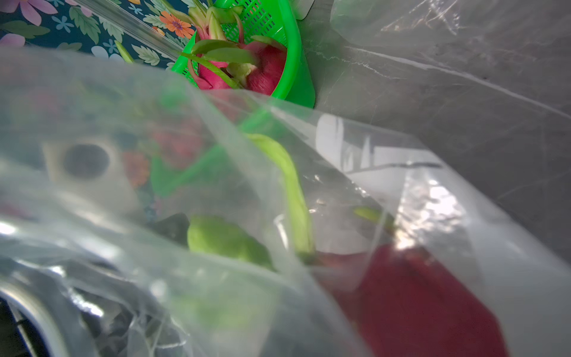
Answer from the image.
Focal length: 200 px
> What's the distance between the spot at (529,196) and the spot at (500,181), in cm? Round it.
about 2 cm
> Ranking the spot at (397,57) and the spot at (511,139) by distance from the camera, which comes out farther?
the spot at (397,57)
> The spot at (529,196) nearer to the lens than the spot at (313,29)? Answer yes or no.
yes
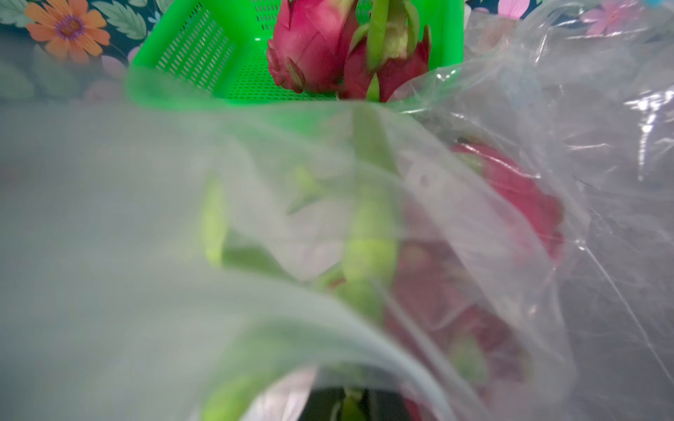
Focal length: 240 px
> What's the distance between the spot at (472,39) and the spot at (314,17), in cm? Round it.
about 25 cm
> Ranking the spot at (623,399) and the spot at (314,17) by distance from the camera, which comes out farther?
the spot at (314,17)
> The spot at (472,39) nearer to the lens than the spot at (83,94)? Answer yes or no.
yes
